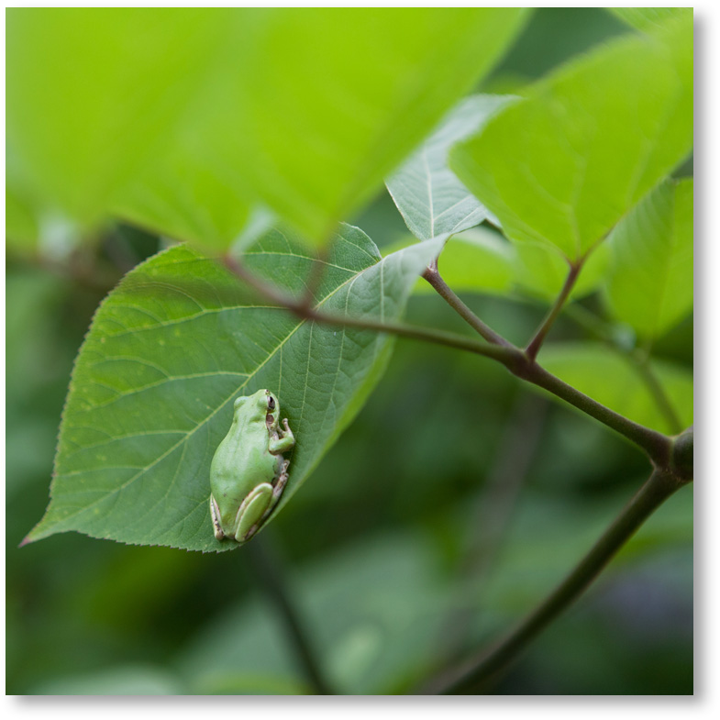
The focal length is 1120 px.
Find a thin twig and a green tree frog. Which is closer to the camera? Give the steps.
Thin twig: pixel (481, 348), depth ≈ 23.1 cm
Green tree frog: pixel (249, 467), depth ≈ 29.0 cm
Compare the depths: 23.1 < 29.0
Closer to the camera: thin twig
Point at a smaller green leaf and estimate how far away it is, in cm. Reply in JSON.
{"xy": [585, 141], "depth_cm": 23.6}
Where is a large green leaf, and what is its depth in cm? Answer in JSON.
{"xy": [235, 107], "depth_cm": 19.3}
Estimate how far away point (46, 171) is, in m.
0.180
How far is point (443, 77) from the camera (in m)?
0.198
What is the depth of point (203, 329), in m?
0.277
